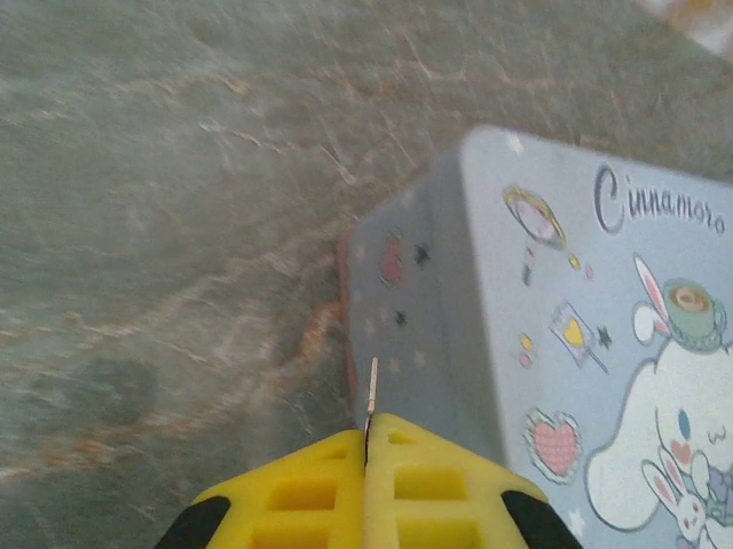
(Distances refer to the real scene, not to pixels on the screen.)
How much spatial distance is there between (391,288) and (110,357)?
8.3cm

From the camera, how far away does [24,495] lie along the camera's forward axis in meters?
0.11

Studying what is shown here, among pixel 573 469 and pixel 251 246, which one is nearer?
pixel 573 469

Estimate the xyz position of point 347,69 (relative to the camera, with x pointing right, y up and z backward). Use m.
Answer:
(-0.006, 0.090, -0.195)

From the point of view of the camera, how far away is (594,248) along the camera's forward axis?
12.4 cm

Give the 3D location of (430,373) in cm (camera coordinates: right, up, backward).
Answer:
(1.8, -2.5, -11.7)

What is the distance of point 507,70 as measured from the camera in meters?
0.25

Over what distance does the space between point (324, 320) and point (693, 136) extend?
363 millimetres

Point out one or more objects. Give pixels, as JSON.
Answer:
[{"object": "thin metal key", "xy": [372, 389]}]

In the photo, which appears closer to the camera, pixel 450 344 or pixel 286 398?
pixel 450 344

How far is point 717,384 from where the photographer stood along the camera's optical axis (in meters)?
0.14

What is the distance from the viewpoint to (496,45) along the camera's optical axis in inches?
9.99

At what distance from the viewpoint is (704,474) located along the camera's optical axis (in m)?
0.12

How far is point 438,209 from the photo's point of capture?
114 mm

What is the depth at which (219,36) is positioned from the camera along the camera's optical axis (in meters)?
0.17

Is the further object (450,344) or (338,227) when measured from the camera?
(338,227)

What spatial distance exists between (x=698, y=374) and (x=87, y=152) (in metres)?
0.20

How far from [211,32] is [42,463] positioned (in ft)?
0.50
